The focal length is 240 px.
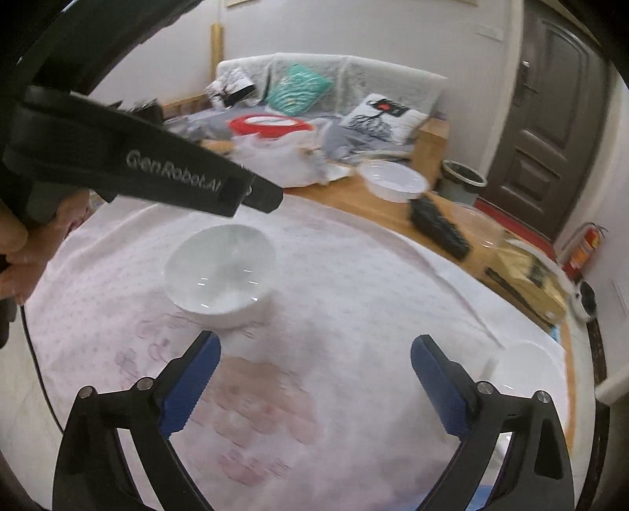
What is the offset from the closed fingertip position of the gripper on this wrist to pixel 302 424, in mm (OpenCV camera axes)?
(-11, 96, 44)

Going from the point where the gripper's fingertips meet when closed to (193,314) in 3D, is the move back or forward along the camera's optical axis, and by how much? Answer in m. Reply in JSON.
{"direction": "forward", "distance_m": 0.048}

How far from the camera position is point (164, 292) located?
9.99 inches

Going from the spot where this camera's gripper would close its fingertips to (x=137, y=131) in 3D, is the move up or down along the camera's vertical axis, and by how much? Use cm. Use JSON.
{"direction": "up", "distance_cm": 6.9}

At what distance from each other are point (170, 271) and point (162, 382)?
17.2 cm

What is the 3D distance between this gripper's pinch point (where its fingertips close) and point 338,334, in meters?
0.116

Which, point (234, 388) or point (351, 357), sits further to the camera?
point (351, 357)

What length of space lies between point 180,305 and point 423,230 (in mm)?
353

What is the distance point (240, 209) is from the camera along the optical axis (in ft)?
1.235

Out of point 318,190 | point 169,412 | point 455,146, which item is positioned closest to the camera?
point 169,412

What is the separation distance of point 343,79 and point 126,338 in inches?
65.21

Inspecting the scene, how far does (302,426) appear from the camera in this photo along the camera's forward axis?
17.2cm

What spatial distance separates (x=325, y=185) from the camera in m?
0.450

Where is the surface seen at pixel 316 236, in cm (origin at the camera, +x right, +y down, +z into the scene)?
(0.3, -4.5, 34.0)

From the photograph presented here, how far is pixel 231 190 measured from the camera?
79 mm

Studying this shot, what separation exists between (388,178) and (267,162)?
26.9 cm

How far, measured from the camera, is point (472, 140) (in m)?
1.153

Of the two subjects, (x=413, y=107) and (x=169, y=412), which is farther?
(x=413, y=107)

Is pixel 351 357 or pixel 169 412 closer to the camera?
pixel 169 412

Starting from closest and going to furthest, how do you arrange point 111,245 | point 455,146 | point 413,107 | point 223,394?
point 223,394 < point 111,245 < point 413,107 < point 455,146

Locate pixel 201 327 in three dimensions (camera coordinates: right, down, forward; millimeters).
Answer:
(-117, 62, 229)

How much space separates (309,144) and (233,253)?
0.711 feet

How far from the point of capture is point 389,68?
102.0 cm

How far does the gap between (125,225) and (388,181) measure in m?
0.520

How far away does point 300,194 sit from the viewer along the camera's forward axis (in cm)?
41.8

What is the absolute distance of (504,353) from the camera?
21.7cm

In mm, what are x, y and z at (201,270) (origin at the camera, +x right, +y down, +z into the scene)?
(-126, 3, 250)
